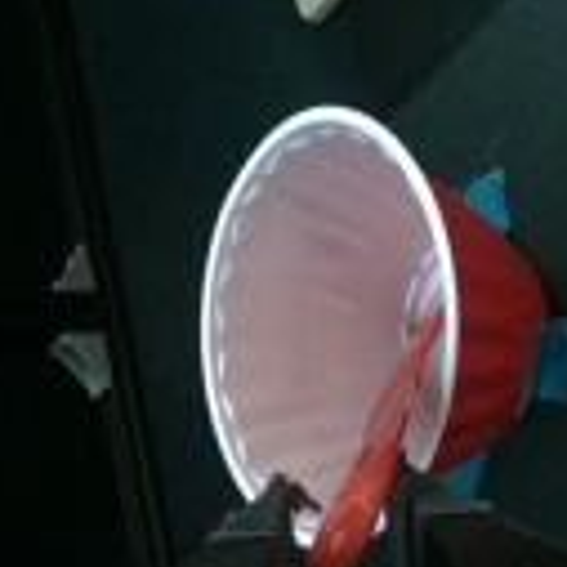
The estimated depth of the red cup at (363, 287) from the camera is 280 mm.
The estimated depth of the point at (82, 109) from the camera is 493 mm.
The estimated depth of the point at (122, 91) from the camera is 463 mm.
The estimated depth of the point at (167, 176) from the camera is 430 mm.
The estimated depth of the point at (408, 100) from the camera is 312 mm.
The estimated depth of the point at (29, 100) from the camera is 491 mm.
